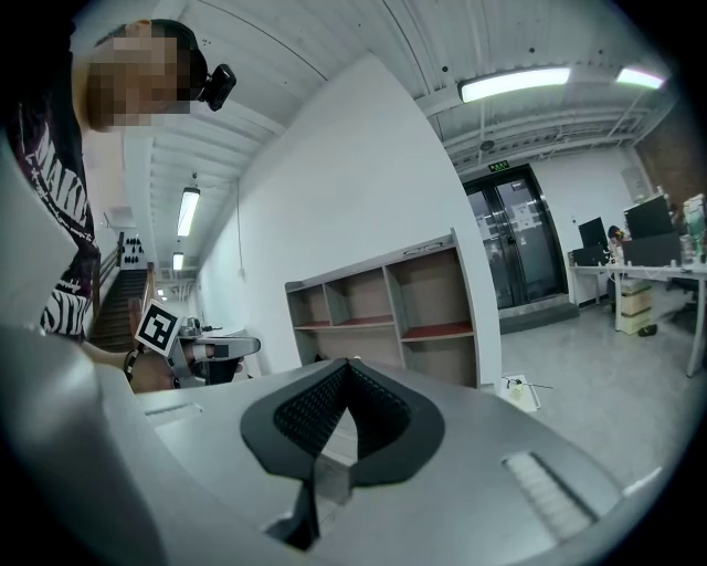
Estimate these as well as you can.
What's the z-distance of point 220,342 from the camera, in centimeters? 20.2
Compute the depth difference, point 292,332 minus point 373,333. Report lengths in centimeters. 37.8
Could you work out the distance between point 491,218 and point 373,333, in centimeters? 309.3
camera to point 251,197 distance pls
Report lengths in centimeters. 144.3
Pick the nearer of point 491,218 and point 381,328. point 381,328
